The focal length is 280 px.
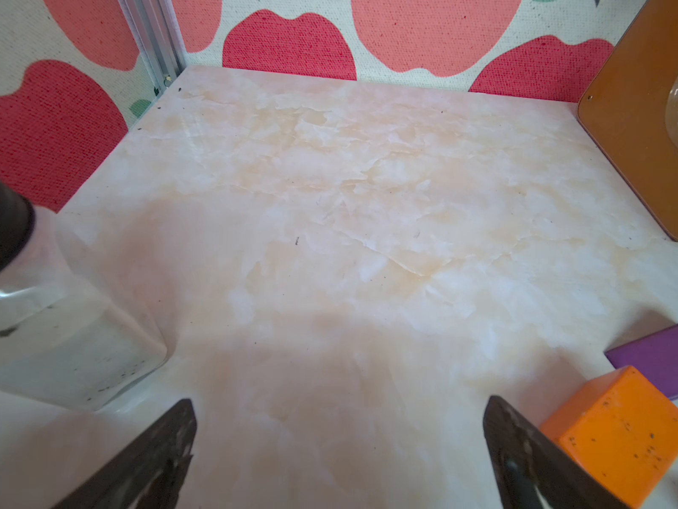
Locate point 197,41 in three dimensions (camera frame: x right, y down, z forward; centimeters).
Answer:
(-18.6, -26.1, 36.6)

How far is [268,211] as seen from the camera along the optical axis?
0.221 m

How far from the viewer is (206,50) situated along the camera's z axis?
0.373 metres

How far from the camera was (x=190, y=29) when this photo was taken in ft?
1.171

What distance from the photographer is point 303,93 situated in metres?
0.324

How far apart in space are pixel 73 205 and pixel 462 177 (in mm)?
318

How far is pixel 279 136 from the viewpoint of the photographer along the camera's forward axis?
0.900ft

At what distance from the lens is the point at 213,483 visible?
12.9cm

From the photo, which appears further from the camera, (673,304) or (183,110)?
(183,110)

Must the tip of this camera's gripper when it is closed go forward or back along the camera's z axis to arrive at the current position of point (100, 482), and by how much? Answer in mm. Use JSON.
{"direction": "back", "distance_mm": 32}

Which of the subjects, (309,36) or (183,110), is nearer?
(183,110)

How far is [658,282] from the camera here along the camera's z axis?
20.4cm

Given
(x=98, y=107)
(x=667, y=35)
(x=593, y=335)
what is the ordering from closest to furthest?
(x=593, y=335) < (x=667, y=35) < (x=98, y=107)

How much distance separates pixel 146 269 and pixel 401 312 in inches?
6.61

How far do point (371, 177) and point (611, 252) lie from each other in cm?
19.1

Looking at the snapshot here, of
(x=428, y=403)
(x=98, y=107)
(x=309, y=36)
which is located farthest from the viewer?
(x=309, y=36)

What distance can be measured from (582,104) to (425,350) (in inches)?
13.24

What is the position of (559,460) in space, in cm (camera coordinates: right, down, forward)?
(5.2, 4.5, 6.8)

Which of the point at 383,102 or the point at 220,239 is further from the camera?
the point at 383,102

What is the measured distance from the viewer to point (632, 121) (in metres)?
0.260

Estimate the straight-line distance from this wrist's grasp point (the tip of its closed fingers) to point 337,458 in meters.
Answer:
0.059

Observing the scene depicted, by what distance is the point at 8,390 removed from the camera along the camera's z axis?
0.347ft

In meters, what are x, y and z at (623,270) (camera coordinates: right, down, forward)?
(0.206, 0.011, 0.208)

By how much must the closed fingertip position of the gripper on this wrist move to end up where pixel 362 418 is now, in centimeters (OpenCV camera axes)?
(1.3, 3.0, 5.1)

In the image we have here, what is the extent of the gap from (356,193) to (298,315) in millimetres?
111

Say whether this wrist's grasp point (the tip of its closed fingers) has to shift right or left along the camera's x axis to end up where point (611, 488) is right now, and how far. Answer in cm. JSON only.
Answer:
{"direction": "right", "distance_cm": 10.6}

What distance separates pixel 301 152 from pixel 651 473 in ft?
0.902
